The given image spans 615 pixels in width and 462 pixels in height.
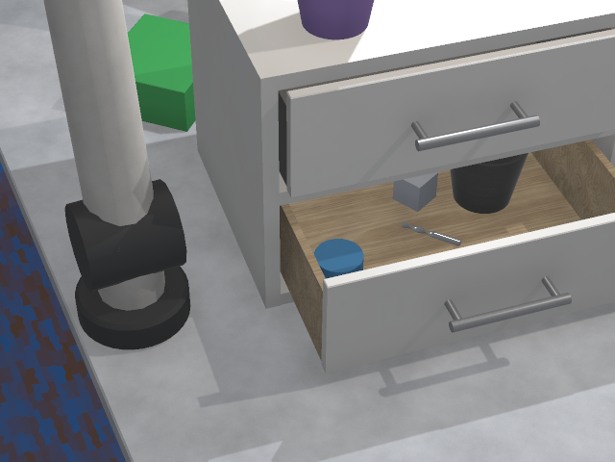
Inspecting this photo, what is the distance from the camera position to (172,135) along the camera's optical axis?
1.508m

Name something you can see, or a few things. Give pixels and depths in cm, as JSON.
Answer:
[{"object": "cylinder", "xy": [339, 257], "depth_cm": 128.6}, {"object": "block", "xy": [416, 191], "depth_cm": 136.2}]

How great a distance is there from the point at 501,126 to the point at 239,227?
31.4 cm

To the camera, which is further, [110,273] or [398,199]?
[398,199]

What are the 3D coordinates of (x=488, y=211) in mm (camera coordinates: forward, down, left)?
(1374, -21, -196)

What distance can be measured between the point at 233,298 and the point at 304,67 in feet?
0.959

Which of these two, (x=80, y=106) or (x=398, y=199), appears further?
(x=398, y=199)

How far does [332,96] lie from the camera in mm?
1128

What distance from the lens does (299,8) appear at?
115.5cm

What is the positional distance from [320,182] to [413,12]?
0.595 ft

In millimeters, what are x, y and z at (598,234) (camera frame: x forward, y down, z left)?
(1203, 3, -276)

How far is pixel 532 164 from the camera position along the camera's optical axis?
4.730ft

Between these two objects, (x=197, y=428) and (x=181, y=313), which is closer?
(x=197, y=428)

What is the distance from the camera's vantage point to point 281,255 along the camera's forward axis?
4.242 ft

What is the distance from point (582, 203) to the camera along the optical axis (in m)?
1.359

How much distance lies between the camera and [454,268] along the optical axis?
1.167 meters

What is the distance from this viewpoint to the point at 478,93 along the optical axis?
1.182 m

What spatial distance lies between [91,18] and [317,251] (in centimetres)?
35.2
